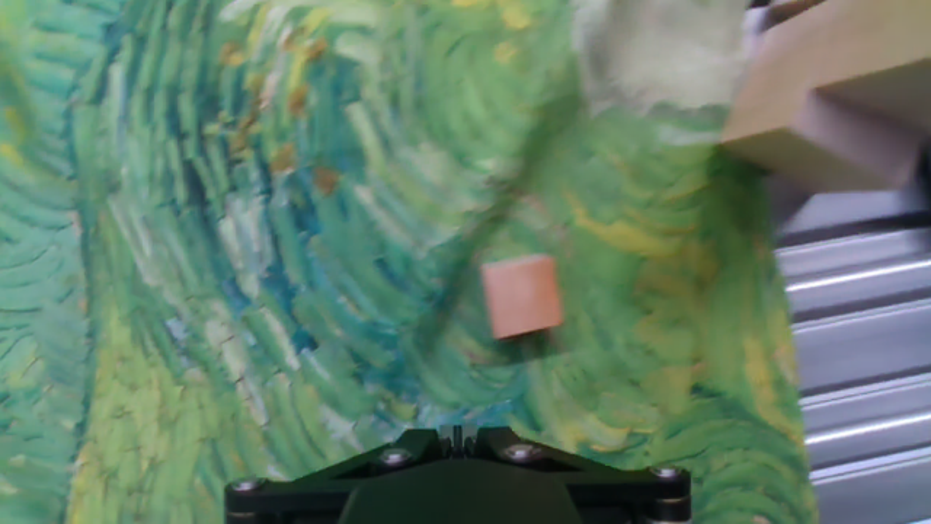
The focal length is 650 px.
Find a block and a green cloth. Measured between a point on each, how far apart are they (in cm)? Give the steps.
Block: at (518, 278), depth ≈ 29.3 cm
Green cloth: at (280, 159), depth ≈ 30.8 cm
Gap in the image plane ≈ 12.4 cm
Depth gap = 30.8 − 29.3 = 1.5 cm
Straight-line distance = √(gap in the image plane² + depth gap²) = √(12.4² + 1.5²) = 12.5 cm
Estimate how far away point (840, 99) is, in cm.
26.5
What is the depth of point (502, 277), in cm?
29.3
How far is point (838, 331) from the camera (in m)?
0.343
